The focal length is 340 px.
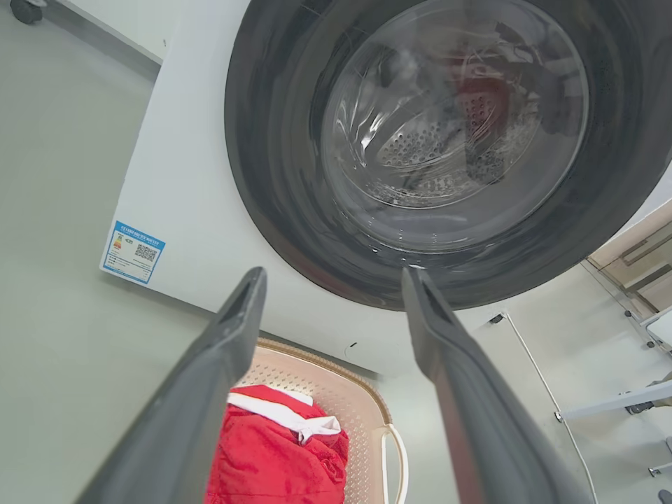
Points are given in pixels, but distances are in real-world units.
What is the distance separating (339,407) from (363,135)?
422 millimetres

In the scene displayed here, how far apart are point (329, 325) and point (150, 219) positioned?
0.347m

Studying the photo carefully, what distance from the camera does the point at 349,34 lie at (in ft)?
1.105

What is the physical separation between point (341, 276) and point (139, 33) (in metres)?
1.074

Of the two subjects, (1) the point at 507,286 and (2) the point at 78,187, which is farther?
(2) the point at 78,187

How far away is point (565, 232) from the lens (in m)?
0.463

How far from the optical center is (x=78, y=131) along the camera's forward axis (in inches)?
30.59

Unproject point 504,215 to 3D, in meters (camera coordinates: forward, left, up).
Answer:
(0.486, -0.239, 0.051)

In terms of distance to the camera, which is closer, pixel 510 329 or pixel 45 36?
pixel 45 36

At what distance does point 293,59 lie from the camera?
13.51 inches

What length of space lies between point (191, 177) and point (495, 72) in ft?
1.262

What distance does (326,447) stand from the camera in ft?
1.610

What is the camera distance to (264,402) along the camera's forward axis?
0.494m

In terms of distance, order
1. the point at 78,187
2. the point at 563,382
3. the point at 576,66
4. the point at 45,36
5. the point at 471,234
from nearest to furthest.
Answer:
the point at 576,66 → the point at 471,234 → the point at 78,187 → the point at 45,36 → the point at 563,382

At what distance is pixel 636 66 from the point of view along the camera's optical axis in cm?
32.5

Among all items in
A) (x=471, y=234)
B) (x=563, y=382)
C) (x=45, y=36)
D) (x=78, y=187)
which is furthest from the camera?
(x=563, y=382)

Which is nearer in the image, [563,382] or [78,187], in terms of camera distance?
[78,187]

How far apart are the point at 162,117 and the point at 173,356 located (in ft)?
1.222

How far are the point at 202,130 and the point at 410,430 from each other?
72.5cm

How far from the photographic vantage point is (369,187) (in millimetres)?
468

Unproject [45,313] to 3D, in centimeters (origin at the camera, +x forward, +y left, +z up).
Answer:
(49.1, 43.6, -9.2)

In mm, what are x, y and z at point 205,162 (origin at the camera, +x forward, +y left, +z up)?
(434, 164, 113)

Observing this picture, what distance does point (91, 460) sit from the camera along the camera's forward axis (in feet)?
1.316
